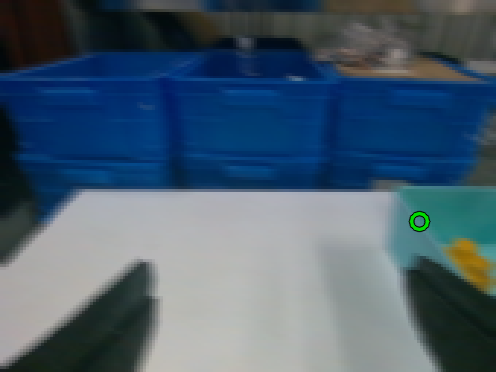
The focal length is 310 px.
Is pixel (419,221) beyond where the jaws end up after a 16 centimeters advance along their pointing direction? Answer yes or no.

yes

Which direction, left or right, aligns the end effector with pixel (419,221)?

right

